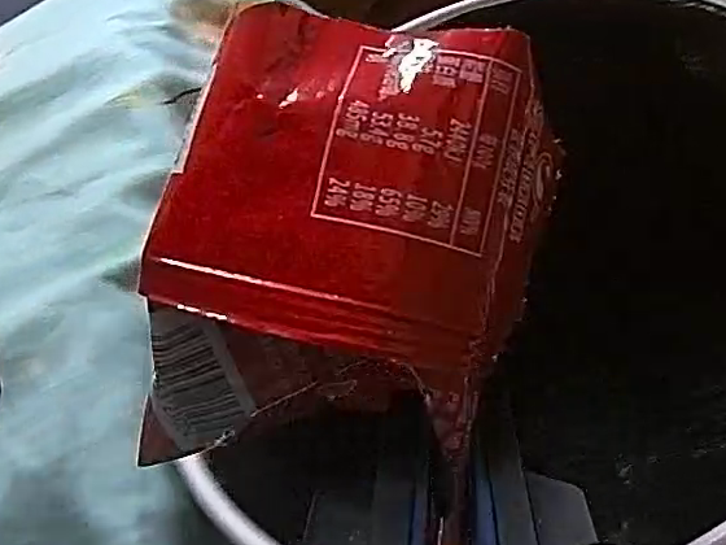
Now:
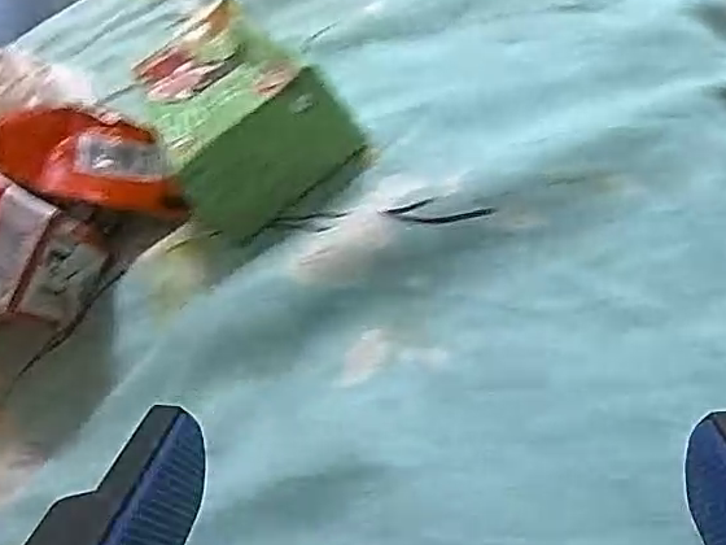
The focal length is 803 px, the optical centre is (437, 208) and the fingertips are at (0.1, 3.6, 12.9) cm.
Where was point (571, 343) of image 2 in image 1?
out of view
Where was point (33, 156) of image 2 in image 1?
out of view
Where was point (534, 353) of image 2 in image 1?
out of view
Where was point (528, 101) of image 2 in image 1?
[7, 287]
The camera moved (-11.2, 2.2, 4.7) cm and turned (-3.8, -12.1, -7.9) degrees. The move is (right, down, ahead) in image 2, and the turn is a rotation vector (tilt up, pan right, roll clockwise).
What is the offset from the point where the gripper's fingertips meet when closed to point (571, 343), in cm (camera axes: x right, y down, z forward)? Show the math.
In image 1: out of view, so can't triangulate
Estimated depth ≈ 15.5 cm
Right of the camera = (x − centre x) × depth ÷ focal length = (571 − 437) × 15.5 ÷ 803 = 2.6 cm
Down from the camera = (y − centre y) × depth ÷ focal length = (343 − 208) × 15.5 ÷ 803 = 2.6 cm
From the fingertips = (right, down, depth) − fingertips = (2.6, 2.6, 15.5) − (0.1, 3.6, 12.9) = (2.5, -1.0, 2.6) cm
Between the fingers? no
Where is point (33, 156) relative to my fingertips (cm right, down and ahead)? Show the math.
In image 1: out of view, so can't triangulate
Estimated depth ≈ 22.4 cm
Right of the camera ≈ -12.4 cm
Down from the camera ≈ -1.6 cm
From the fingertips = (right, down, depth) − fingertips = (-12.4, -1.6, 22.4) − (0.1, 3.6, 12.9) = (-12.5, -5.2, 9.5) cm
Between the fingers? no
